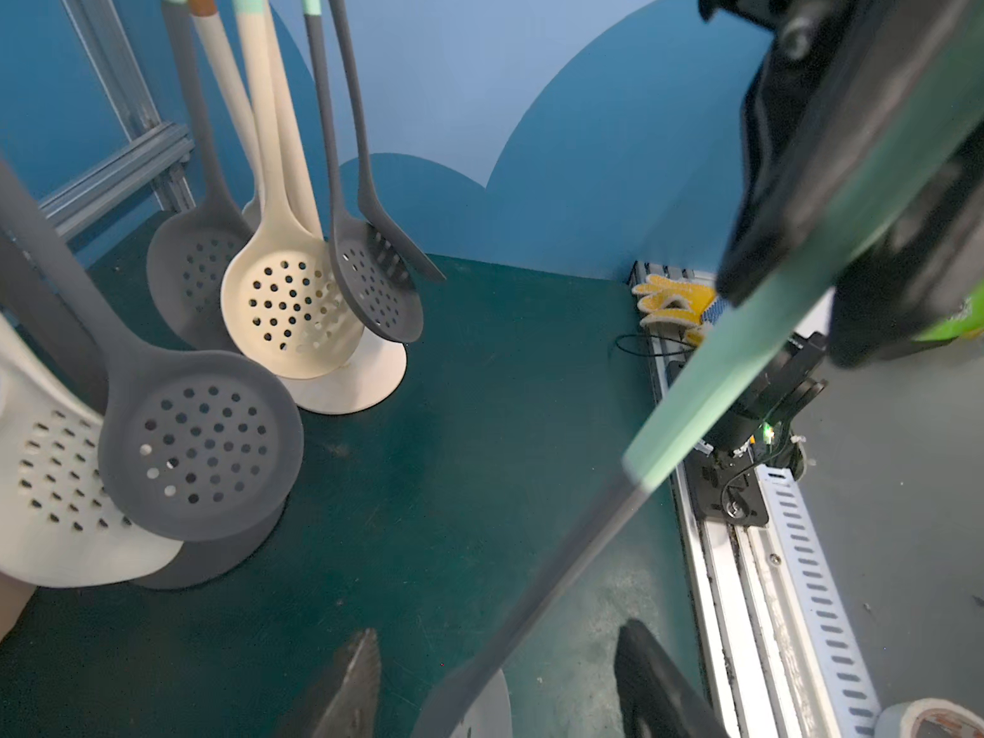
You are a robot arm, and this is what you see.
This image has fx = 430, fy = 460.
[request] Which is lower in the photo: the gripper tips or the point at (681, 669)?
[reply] the point at (681, 669)
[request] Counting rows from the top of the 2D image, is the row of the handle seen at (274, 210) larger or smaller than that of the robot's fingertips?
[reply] smaller
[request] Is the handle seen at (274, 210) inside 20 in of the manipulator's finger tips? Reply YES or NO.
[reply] YES
